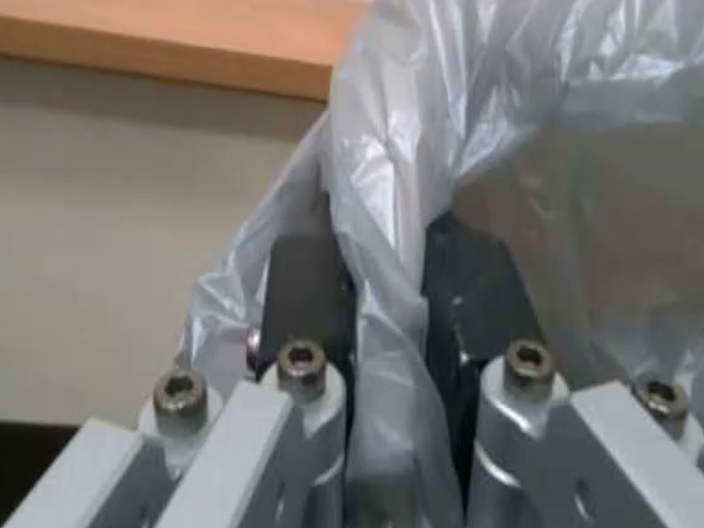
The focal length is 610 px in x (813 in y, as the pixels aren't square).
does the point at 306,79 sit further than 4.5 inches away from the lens Yep.
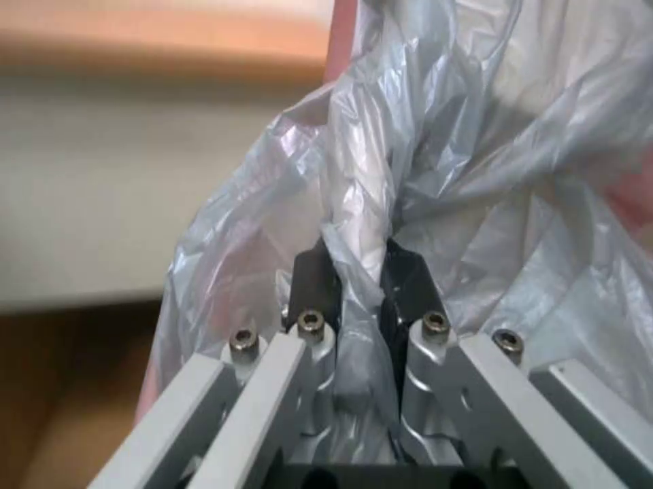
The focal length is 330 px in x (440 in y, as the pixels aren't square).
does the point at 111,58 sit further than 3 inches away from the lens Yep.
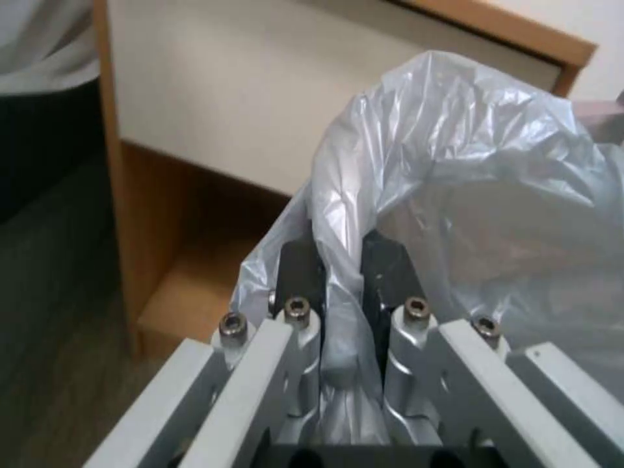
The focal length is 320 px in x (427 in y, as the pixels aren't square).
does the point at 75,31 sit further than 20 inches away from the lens Nope.
